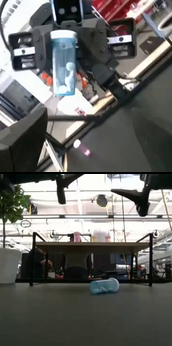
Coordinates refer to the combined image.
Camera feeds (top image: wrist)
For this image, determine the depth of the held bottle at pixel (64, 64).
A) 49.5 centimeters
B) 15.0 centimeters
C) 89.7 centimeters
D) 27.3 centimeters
B)
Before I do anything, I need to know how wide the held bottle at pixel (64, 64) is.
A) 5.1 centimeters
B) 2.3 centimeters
B)
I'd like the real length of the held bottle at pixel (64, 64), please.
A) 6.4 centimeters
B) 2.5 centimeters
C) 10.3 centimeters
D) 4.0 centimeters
A)
